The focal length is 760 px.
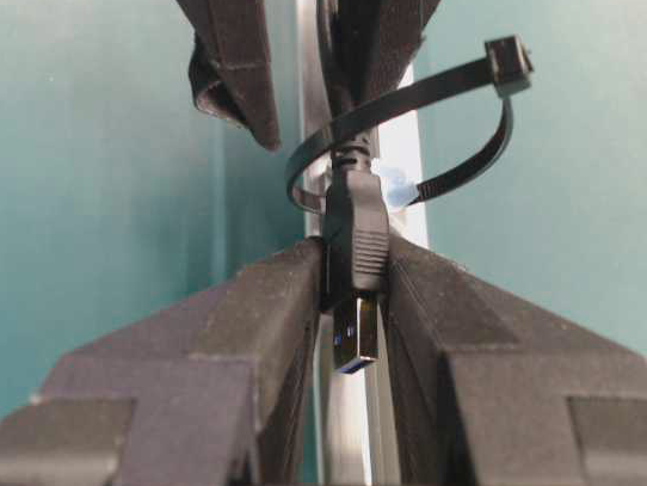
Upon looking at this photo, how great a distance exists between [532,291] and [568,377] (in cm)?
14.1

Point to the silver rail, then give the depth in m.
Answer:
(406, 146), 0.188 m

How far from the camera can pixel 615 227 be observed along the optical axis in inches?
8.60

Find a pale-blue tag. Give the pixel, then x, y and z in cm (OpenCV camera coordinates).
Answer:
(396,189), at (1.7, -1.3, 18.0)

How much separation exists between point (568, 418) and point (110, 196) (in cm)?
16.7

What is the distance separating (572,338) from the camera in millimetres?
84

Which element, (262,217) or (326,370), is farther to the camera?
(262,217)

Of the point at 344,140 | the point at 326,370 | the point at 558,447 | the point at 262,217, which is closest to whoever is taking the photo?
the point at 558,447

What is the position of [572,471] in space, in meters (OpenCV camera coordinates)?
(0.021, 0.019, 0.065)

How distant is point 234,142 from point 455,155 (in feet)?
0.211

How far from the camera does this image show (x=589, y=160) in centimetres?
22.3

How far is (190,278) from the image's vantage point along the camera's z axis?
20.8 centimetres

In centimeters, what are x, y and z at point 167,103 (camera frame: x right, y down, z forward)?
(-4.5, -4.1, 22.0)

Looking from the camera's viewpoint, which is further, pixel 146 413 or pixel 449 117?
pixel 449 117

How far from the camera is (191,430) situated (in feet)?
0.227

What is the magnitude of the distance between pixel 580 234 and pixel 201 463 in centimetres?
17.5

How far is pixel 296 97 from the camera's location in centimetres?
22.2

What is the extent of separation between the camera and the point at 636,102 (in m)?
0.228

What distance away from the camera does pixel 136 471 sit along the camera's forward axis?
65 millimetres
